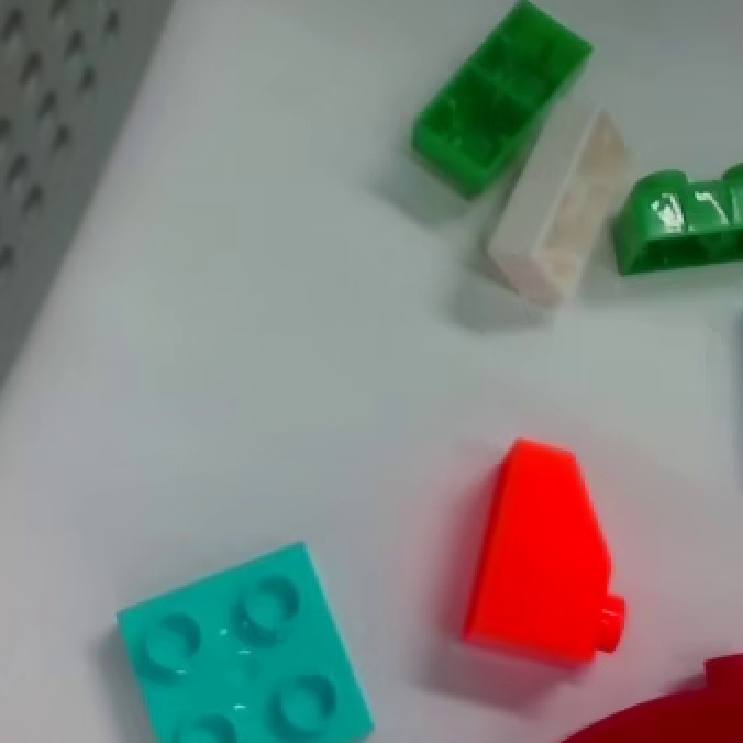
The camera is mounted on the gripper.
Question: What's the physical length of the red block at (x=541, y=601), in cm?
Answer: 2.9 centimetres.

